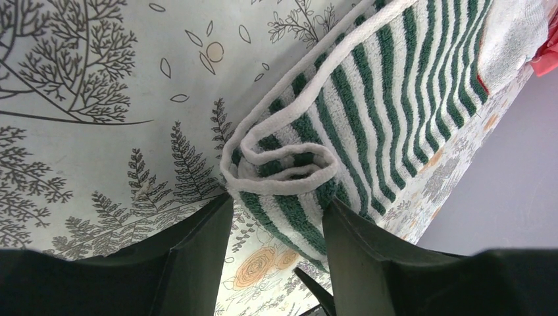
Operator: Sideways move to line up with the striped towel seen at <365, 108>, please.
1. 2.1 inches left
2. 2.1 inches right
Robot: 2
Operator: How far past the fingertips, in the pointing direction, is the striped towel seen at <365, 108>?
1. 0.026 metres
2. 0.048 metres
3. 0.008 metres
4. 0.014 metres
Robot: 2
